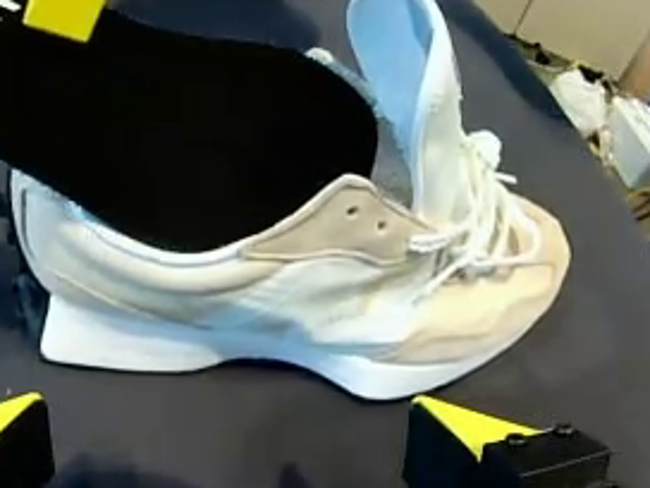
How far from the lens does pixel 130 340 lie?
0.205 meters

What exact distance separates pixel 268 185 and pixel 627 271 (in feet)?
1.147

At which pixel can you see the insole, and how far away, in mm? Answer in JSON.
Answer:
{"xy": [72, 84], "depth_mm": 124}

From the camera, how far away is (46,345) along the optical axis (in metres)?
0.195

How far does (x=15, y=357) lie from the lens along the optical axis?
0.197 meters

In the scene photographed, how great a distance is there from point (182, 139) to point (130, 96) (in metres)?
0.023

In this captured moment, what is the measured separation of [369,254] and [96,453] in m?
0.140

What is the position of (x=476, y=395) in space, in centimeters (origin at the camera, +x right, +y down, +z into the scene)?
(8.6, 8.3, 26.3)

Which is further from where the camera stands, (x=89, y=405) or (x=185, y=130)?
(x=89, y=405)

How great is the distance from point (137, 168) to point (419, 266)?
120 mm

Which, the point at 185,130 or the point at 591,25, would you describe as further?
the point at 591,25

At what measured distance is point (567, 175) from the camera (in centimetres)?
43.2

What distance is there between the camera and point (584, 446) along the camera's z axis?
73 millimetres

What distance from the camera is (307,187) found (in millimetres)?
182

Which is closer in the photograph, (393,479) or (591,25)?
(393,479)

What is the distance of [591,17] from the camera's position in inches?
92.23

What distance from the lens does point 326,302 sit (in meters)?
0.201

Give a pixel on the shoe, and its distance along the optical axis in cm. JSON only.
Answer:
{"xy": [297, 276], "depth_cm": 18.4}

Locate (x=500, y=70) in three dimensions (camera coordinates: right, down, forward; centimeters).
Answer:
(20.4, -18.8, 52.3)
